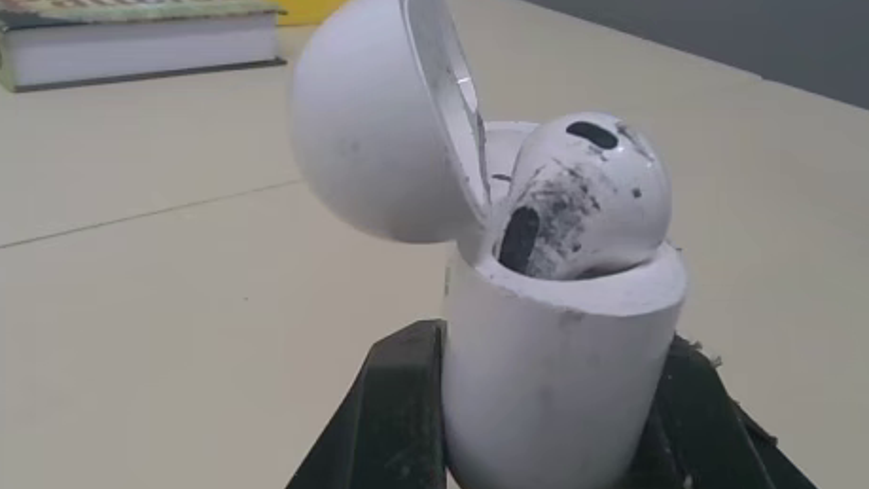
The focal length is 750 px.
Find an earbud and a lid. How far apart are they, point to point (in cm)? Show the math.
Earbud: pixel (587, 201), depth ≈ 6.3 cm
Lid: pixel (387, 120), depth ≈ 5.8 cm
Difference in the image plane ≈ 1.7 cm
Depth difference = 6.3 - 5.8 = 0.5 cm
Straight-line distance = sqrt(difference in the image plane^2 + depth difference^2) = sqrt(1.7^2 + 0.5^2) = 1.8 cm
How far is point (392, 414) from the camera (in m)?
0.067
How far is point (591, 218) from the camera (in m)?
0.063
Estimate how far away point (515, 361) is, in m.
0.063
